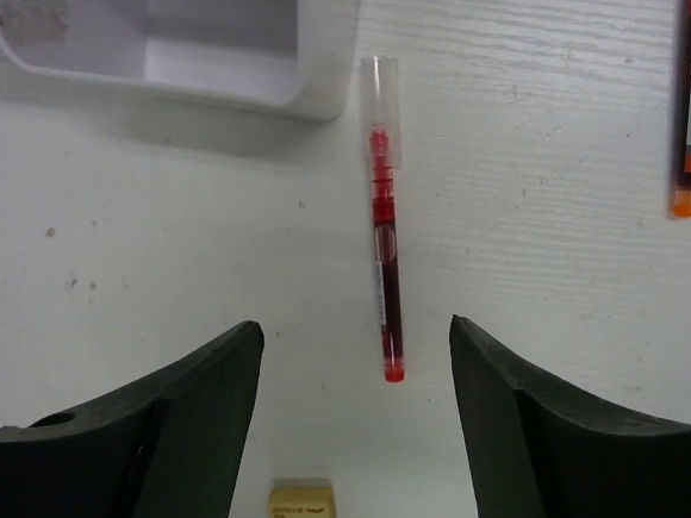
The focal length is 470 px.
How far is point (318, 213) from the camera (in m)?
0.211
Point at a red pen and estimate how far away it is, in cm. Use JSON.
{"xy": [381, 117], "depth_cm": 19.8}
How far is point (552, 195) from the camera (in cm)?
19.7
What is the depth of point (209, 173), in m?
0.213
